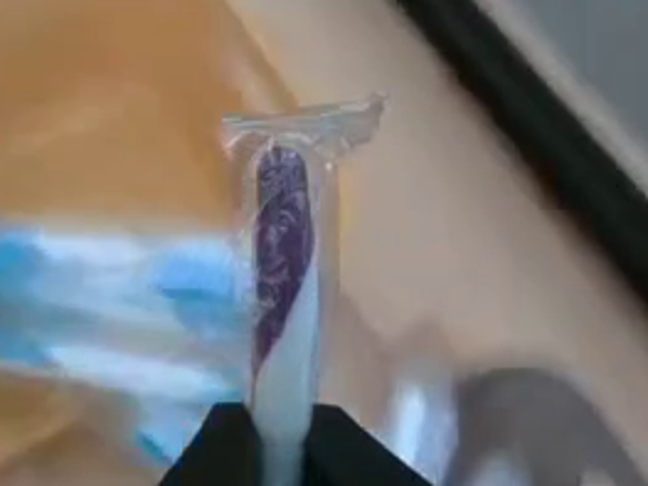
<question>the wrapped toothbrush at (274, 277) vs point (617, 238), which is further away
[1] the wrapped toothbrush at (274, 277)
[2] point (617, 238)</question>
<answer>2</answer>
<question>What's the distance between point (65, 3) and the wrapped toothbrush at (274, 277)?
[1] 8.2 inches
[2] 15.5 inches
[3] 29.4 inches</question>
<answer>1</answer>
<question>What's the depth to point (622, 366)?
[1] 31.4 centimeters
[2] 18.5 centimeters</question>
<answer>1</answer>
